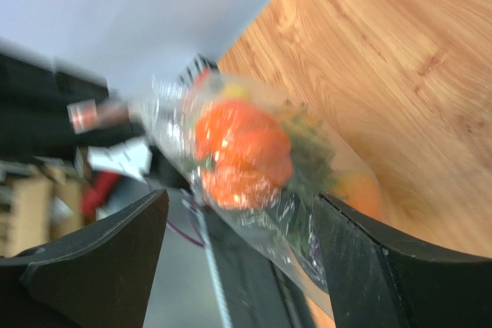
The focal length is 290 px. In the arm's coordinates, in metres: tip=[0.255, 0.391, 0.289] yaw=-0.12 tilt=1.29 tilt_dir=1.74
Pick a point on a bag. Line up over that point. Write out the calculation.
Bag: at (253, 157)
Spot straight below the gripper: (307, 207)
Offset right in the picture ≈ -0.017 m
Offset up in the picture ≈ 0.031 m
Picture right, in the arm's axes = (cos(yaw), sin(yaw)) = (cos(-0.12), sin(-0.12)) = (0.993, -0.120)
Picture up, in the arm's axes = (-sin(yaw), cos(yaw)) = (0.120, 0.993)
Move = offset right × picture right + offset up × picture up = -0.017 × (0.993, -0.120) + 0.031 × (0.120, 0.993) = (-0.013, 0.033) m
Target = tip + move = (0.255, 0.391) + (-0.013, 0.033) = (0.242, 0.424) m
Length of the move = √((-0.013)² + 0.033²) = 0.035 m
Lined up before moving (within 0.02 m)? 0.035 ≥ 0.02, so no
